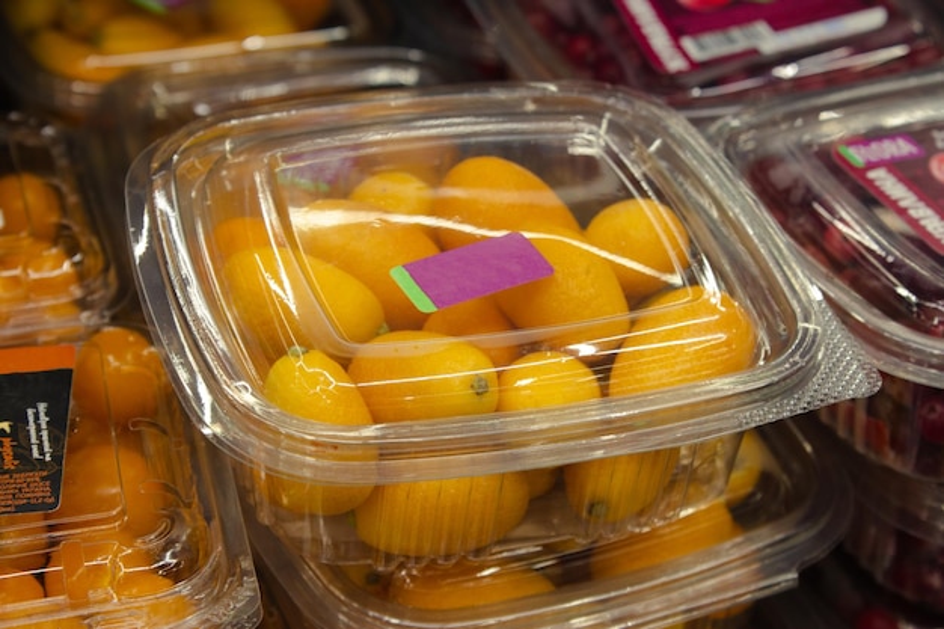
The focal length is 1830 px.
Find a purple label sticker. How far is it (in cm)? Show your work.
Pixel: (471, 272)
Endpoints: (400, 287), (543, 257)
Size in the image = √((543 - 400)² + (287 - 257)²) = 146 px
True size ≈ 3.1 cm
Depth = focal length · true size / size in the image = 1830 · 3.1 / 146 = 38.9 cm
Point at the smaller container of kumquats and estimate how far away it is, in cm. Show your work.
Pixel: (471, 312)
Endpoints: (139, 282), (875, 373)
Size in the image = √((875 - 139)² + (373 - 282)²) = 742 px
True size ≈ 15.6 cm
Depth = focal length · true size / size in the image = 1830 · 15.6 / 742 = 38.5 cm
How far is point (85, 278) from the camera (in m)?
0.44
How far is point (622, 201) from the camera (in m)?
0.42
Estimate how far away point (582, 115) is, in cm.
45.0
